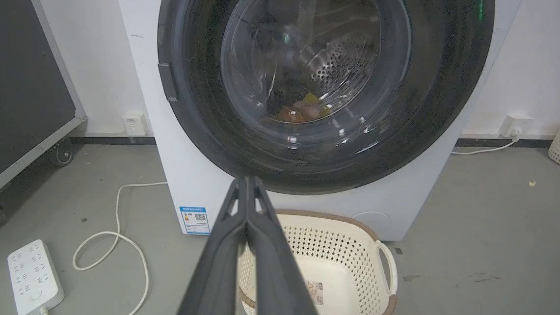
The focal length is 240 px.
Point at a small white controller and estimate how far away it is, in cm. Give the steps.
Pixel: (38, 291)
Opposite edges: (12, 290), (56, 274)
Size in pixels = √((56 - 12)² + (290 - 274)²) = 47 px
True size ≈ 11.0 cm
Depth = focal length · true size / size in pixels = 240 · 11.0 / 47 = 56.2 cm
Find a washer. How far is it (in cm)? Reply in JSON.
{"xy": [311, 92], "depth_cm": 45.5}
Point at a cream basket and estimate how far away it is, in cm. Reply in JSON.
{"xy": [337, 247], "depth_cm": 59.9}
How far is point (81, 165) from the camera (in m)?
1.063
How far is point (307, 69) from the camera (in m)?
0.431
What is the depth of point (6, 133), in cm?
74.4
